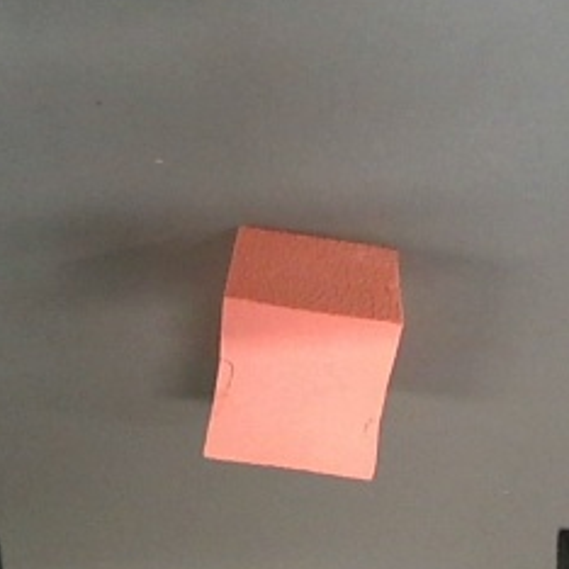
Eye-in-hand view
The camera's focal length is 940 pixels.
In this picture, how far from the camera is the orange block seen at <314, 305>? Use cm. I'd estimate 30cm.
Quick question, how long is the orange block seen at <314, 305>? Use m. Best guess, 0.08m.
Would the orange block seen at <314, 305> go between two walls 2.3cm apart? no
